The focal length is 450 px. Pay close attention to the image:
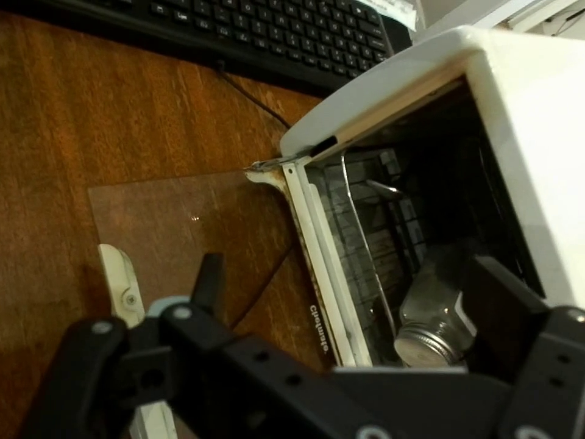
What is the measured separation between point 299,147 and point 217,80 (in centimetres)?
10.0

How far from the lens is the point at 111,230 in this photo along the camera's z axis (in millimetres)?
304

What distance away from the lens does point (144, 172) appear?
1.082 feet

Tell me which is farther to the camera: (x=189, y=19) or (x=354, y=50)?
(x=354, y=50)

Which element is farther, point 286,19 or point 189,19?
point 286,19

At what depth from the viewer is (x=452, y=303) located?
32.8cm

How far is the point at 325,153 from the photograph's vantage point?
359 mm

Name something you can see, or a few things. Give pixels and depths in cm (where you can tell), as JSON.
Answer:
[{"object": "glass jar", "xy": [432, 299]}, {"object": "small white oven", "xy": [536, 183], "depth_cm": 24.6}]

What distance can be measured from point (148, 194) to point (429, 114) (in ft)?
0.694

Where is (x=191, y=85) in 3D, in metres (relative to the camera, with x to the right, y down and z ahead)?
(-0.086, -0.114, 0.375)

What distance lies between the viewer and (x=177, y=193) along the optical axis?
341 mm

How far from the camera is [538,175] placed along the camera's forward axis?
247 mm

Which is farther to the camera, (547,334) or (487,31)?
(487,31)

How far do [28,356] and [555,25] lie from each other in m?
3.283

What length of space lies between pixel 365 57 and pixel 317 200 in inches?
8.17

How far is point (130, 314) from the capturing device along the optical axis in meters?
0.263

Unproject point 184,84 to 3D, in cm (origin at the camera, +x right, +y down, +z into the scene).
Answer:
(-9.1, -11.4, 37.1)

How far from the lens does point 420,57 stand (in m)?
0.270
